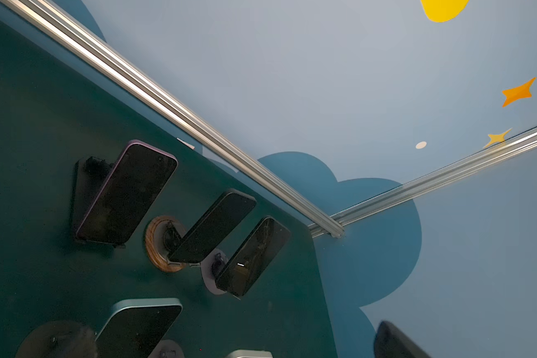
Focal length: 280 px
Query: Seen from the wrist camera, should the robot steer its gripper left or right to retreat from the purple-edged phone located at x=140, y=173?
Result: right
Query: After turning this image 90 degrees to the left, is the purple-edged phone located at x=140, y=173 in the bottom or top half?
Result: bottom
